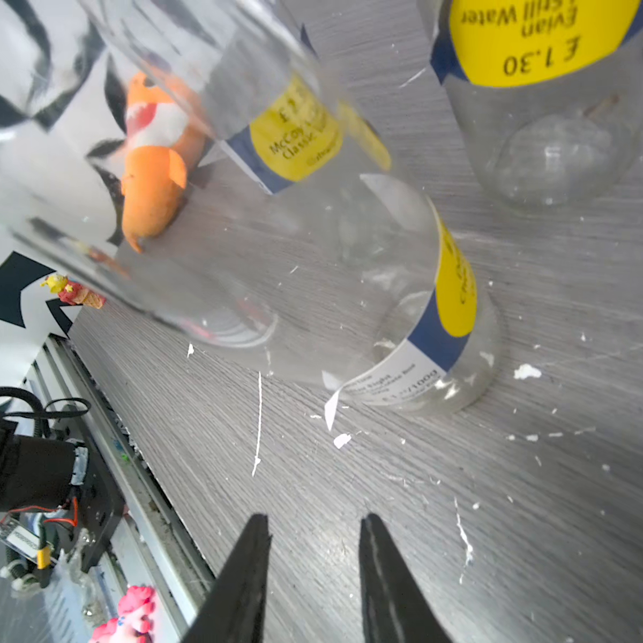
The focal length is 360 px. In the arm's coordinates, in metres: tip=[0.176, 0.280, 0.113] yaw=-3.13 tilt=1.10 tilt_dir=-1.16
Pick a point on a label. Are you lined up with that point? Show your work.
Label: pixel (426, 353)
Where the gripper would land if lowered straight down: (452, 532)
Gap right in the picture: about 0.027 m, ignoring height (the point only appears left of the landing spot because of the viewpoint)
Gap up in the picture: about 0.048 m
Picture right, in the arm's axes = (cos(yaw), sin(yaw)) = (cos(-3.13), sin(-3.13)) = (-1.000, -0.012)
Picture up, in the arm's axes = (-sin(yaw), cos(yaw)) = (0.012, -1.000)
Move = gap right * picture right + gap up * picture up = 0.027 * (-1.000, -0.012) + 0.048 * (0.012, -1.000) = (-0.026, -0.048) m
New position = tip + move = (0.176, 0.280) + (-0.026, -0.048) = (0.150, 0.232) m
Distance to move = sqrt((-0.026)^2 + (-0.048)^2) = 0.055 m
Lined up (within 0.02 m)? 0.055 >= 0.02, so no
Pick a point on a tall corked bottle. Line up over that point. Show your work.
Tall corked bottle: pixel (540, 68)
Where the gripper would land if lowered straight down: (452, 532)
Gap right in the picture: about 0.080 m
Gap up in the picture: about 0.121 m
Picture right, in the arm's axes = (cos(yaw), sin(yaw)) = (cos(-3.13), sin(-3.13)) = (-1.000, -0.012)
Picture up, in the arm's axes = (-sin(yaw), cos(yaw)) = (0.012, -1.000)
Move = gap right * picture right + gap up * picture up = 0.080 * (-1.000, -0.012) + 0.121 * (0.012, -1.000) = (-0.079, -0.122) m
New position = tip + move = (0.176, 0.280) + (-0.079, -0.122) = (0.097, 0.158) m
Distance to move = sqrt((-0.079)^2 + (-0.122)^2) = 0.145 m
Lined up before the move (within 0.02 m)? 0.145 >= 0.02, so no
